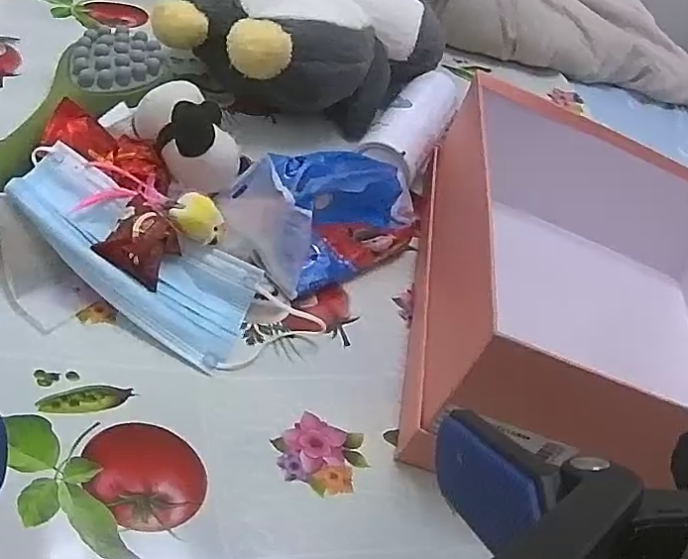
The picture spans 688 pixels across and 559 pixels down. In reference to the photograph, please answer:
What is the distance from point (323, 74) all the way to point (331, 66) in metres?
0.011

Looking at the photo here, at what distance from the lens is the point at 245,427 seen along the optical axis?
0.433m

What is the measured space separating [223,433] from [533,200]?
41.3cm

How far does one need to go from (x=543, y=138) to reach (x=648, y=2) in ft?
5.767

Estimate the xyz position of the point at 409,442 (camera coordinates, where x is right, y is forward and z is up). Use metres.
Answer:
(0.041, 0.443, -0.098)

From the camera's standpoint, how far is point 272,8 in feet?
2.061

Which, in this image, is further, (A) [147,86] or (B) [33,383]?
(A) [147,86]

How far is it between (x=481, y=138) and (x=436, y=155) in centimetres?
13.7

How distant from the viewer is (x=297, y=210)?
517 mm

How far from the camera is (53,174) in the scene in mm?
471

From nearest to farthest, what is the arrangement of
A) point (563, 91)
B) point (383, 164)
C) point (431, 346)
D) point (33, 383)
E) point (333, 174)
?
point (33, 383) → point (431, 346) → point (333, 174) → point (383, 164) → point (563, 91)

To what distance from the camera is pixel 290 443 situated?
1.427 ft

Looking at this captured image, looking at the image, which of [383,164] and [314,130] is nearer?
[383,164]

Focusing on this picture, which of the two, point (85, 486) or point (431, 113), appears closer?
point (85, 486)

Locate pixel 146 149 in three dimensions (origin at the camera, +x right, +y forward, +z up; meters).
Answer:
(-0.148, 0.542, 0.099)

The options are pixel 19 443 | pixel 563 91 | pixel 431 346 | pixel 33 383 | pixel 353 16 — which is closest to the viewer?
pixel 19 443

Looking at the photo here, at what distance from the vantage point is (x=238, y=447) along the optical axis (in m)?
0.420

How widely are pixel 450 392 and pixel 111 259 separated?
0.227 m

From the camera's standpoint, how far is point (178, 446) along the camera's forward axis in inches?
15.96

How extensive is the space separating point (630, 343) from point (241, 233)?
14.17 inches

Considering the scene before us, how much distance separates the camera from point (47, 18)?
2.161 ft

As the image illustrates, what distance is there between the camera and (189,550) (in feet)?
1.189

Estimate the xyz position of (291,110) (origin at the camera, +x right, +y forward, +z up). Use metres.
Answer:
(-0.046, 0.663, 0.153)
